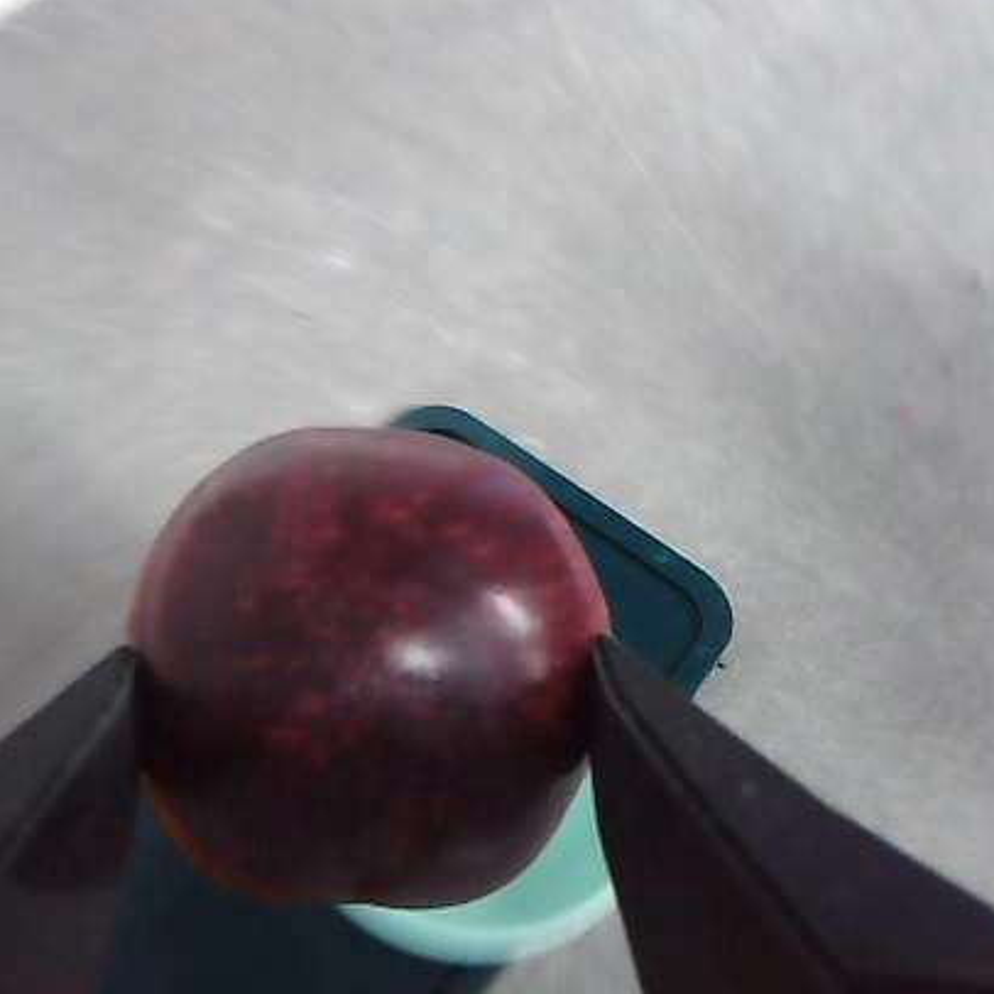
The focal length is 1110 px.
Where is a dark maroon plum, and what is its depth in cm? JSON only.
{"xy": [368, 613], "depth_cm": 11.2}
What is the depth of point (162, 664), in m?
0.118
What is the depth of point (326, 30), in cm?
65.3
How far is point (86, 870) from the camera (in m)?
0.101
